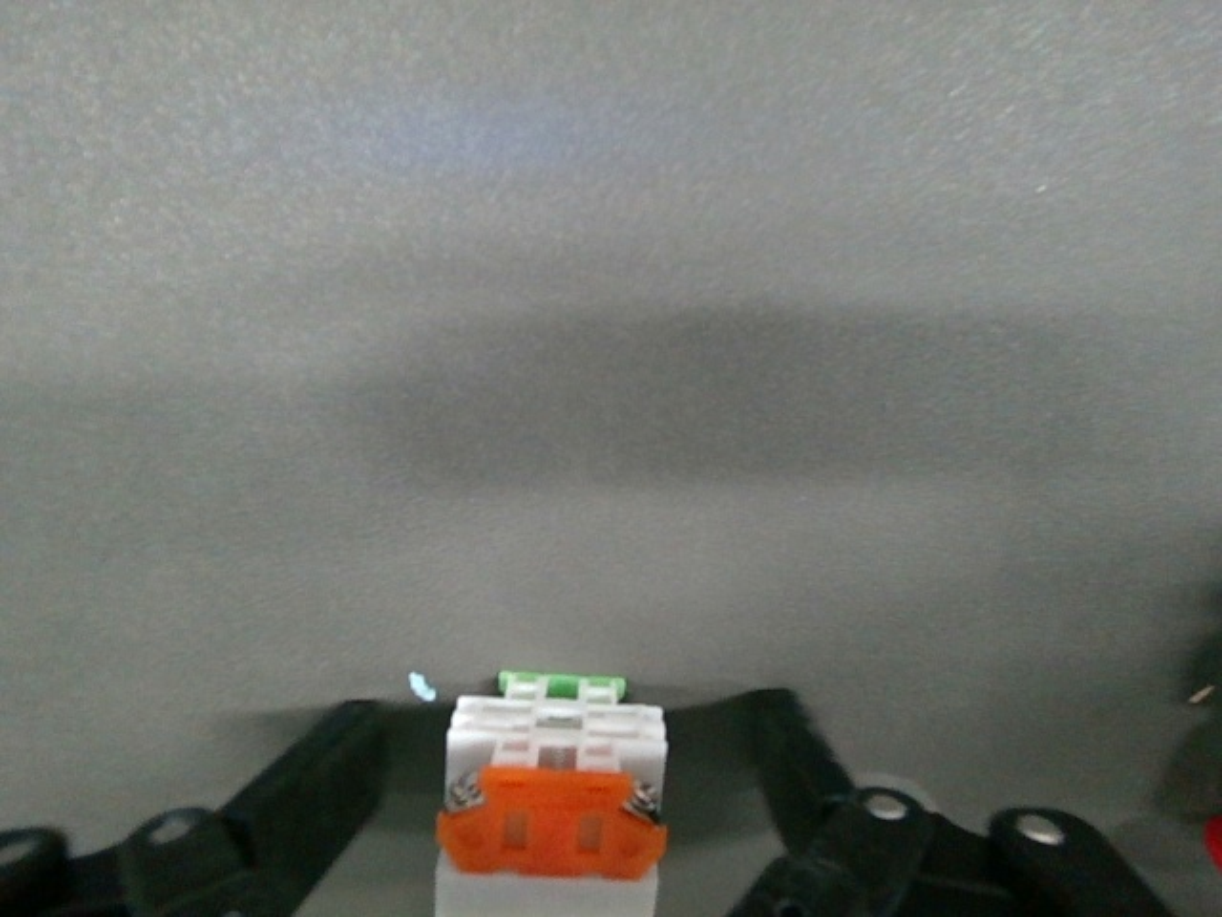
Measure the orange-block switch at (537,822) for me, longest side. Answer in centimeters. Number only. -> 3.6
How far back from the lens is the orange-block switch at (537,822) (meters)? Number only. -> 0.118
